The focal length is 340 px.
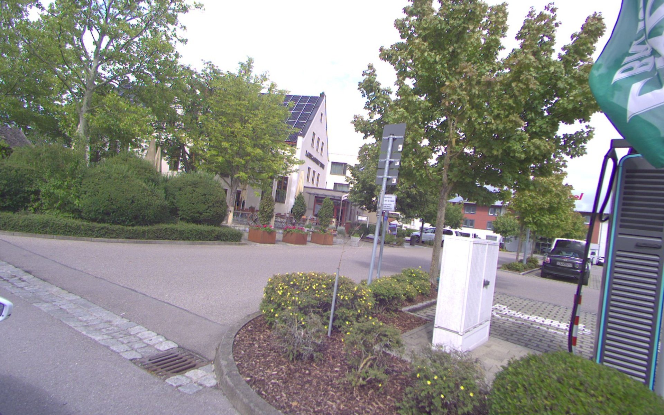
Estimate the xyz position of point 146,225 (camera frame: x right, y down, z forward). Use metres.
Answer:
(-5.52, 0.25, 10.06)

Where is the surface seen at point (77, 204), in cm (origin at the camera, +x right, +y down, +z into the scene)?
(-664, -31, 885)

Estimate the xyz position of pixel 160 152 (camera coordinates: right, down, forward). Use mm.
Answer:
(-12414, -4420, 24486)

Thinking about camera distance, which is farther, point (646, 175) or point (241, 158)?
point (241, 158)

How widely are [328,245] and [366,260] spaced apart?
187 inches

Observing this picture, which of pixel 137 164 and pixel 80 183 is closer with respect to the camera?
pixel 80 183

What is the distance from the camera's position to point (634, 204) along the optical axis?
10.3 ft

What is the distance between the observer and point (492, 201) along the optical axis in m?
7.91

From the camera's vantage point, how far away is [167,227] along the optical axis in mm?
10219

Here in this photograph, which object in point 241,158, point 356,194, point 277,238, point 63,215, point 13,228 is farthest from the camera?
point 356,194

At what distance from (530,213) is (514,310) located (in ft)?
36.3

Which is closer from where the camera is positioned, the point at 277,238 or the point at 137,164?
the point at 137,164

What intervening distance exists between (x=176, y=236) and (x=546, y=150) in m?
9.89

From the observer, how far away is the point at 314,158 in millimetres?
36771

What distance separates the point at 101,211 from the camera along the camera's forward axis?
29.5ft

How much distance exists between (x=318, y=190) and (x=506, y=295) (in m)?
26.6

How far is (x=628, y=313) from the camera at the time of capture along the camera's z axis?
3118 millimetres

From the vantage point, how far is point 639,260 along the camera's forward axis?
124 inches

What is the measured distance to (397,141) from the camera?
17.3 ft

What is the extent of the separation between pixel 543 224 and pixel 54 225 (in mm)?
19299

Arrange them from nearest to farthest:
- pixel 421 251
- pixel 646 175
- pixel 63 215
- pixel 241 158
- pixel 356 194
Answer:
pixel 646 175
pixel 63 215
pixel 241 158
pixel 421 251
pixel 356 194

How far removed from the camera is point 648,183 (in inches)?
122

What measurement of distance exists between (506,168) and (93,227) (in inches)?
398
